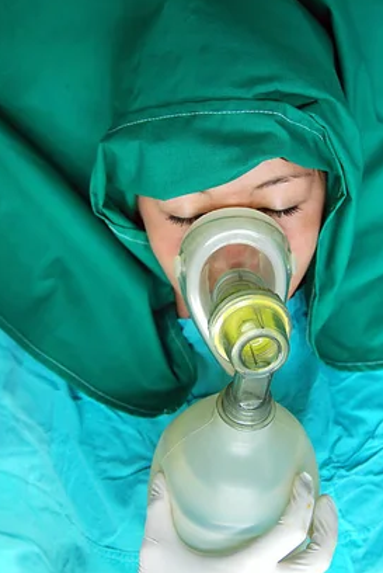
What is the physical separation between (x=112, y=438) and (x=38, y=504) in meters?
0.15

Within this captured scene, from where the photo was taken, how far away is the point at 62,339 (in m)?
1.06

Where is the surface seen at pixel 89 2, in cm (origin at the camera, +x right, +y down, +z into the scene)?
(-12, -34, 92)

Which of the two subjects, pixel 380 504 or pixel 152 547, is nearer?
pixel 152 547

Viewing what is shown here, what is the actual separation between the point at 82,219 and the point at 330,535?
504 mm

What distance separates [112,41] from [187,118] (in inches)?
8.1

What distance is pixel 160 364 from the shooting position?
1.07 metres

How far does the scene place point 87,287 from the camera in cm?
106

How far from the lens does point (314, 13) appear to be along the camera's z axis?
937 millimetres

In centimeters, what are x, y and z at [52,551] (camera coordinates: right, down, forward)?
(-20, 39, 111)

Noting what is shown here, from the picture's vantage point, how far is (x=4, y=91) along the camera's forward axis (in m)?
0.99

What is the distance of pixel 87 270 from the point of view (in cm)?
105

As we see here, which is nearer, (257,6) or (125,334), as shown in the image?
(257,6)

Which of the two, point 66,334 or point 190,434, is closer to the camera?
point 190,434

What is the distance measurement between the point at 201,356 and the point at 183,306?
76 millimetres

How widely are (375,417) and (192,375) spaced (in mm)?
285

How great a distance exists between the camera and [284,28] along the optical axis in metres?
0.82

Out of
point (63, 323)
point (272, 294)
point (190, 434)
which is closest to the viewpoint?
point (272, 294)

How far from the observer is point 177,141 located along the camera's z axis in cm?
78

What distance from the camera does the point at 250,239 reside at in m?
0.79

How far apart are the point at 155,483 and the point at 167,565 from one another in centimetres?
9

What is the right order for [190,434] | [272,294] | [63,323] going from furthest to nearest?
[63,323], [190,434], [272,294]

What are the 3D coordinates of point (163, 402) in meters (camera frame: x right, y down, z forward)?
(-0.04, 0.16, 1.07)
